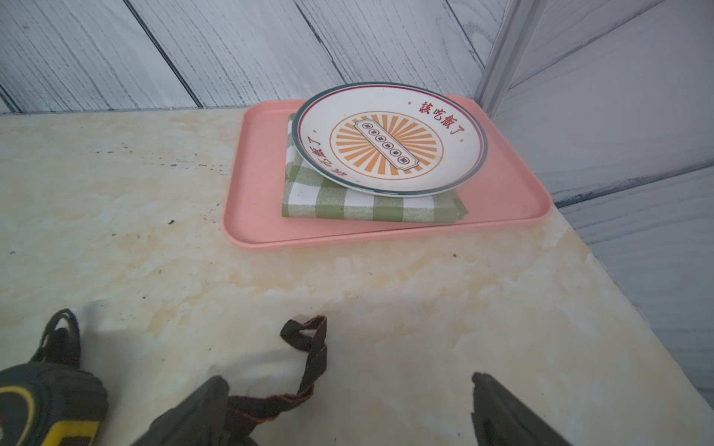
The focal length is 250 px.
How much distance separates the camera from pixel (592, 39)? -> 26.2 centimetres
Relative to the camera, is pixel (291, 312) nearer than pixel (232, 222)? (yes/no) -> yes
Please determine how far apart pixel (592, 39) and pixel (232, 222) are. -> 40.1 centimetres
Has pixel (601, 318) got more than 10 centimetres of space between it and the camera? (yes/no) -> yes
Which sits in front relative to the camera, pixel (601, 338) or pixel (138, 242)? -> pixel (601, 338)
